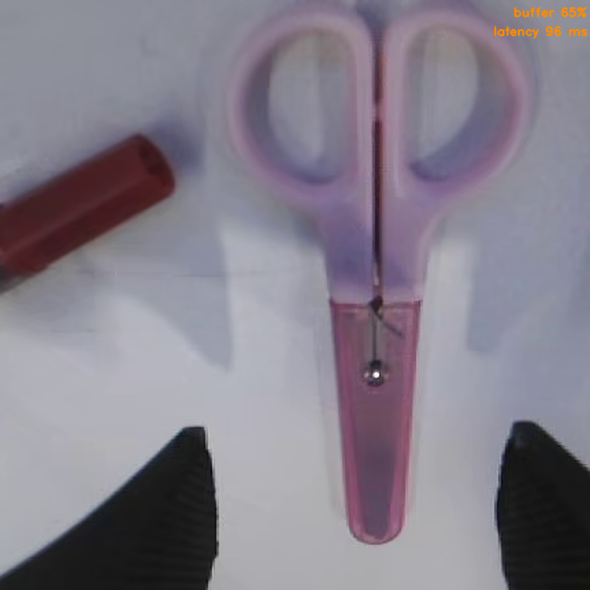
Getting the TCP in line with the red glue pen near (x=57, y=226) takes 2.0 inches left and 1.4 inches up.
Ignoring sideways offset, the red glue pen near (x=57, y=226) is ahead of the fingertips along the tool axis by 0.6 inches.
